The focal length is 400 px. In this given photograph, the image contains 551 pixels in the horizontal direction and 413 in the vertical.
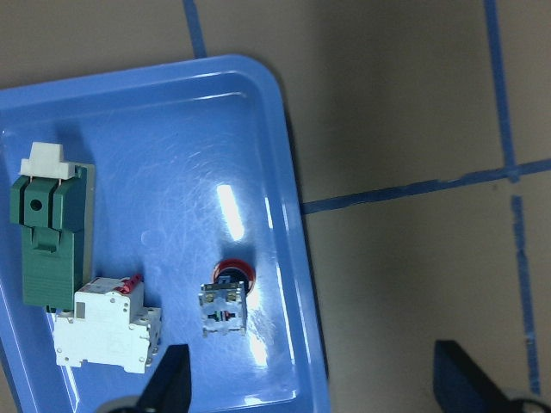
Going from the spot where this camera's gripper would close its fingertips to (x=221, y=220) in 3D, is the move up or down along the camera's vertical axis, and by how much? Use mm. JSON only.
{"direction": "up", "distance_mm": 47}

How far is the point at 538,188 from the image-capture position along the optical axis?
345 millimetres

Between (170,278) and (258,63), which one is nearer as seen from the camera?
(258,63)

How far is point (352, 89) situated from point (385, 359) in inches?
9.67

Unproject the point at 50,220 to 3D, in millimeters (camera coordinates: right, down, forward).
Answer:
(-172, 10, 302)

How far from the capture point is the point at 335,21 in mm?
321

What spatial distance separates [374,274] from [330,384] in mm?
113

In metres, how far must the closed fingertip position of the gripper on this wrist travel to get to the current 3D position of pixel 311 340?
0.18

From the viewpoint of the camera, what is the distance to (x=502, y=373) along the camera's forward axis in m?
0.37

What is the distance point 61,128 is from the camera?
329mm

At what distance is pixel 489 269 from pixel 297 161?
7.79 inches

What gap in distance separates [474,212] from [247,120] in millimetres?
212

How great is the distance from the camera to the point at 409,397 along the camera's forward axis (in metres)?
0.38

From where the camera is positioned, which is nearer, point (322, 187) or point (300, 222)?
point (300, 222)

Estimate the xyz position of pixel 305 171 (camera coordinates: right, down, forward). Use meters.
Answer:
(0.023, -0.031, 0.341)

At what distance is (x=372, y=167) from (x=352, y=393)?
213 millimetres

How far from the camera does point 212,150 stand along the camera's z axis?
0.34 metres

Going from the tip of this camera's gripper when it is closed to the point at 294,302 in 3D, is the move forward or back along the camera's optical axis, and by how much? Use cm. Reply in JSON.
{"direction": "forward", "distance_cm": 18.2}

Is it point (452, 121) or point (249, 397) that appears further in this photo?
point (249, 397)

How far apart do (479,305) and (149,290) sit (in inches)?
11.73

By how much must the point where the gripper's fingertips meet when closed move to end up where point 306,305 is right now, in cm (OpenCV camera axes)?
(1.2, 2.4, 17.1)

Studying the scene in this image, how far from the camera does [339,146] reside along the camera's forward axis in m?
0.34

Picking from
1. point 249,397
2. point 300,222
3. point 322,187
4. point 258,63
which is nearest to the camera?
point 258,63

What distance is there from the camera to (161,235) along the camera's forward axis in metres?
0.35

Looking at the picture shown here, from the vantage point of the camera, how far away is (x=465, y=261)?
35.6 cm

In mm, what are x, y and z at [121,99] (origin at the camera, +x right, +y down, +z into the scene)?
(-124, -86, 317)

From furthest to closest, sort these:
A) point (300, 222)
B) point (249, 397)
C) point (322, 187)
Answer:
point (249, 397) → point (322, 187) → point (300, 222)
